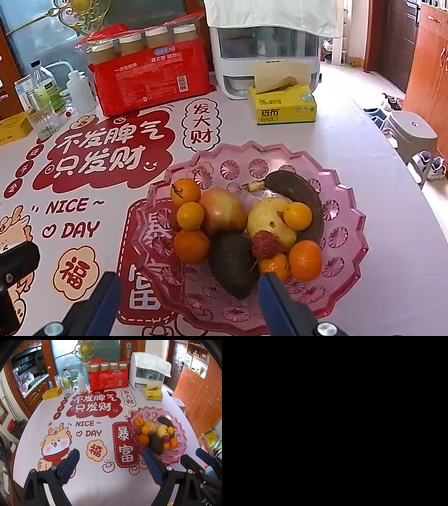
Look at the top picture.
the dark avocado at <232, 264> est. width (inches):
2.0
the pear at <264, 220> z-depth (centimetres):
29.9
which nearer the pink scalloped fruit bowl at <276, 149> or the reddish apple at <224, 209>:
reddish apple
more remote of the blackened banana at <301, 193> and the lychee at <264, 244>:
blackened banana
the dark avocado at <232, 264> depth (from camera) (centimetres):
28.1
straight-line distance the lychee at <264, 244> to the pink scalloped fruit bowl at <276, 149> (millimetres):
167
